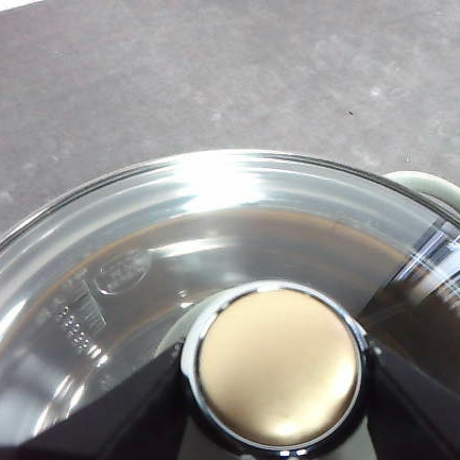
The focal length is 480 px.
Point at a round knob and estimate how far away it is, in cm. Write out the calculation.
Location: (278, 367)
Opposite edges: (201, 345), (355, 389)
Span in pixels = √((355 − 201)² + (389 − 345)²) = 160 px
Actual span ≈ 3.5 cm
Depth = focal length × actual span / span in pixels = 480 × 3.5 / 160 = 10.5 cm
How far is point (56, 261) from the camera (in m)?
0.189
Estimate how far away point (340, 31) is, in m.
0.506
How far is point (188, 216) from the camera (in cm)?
20.7
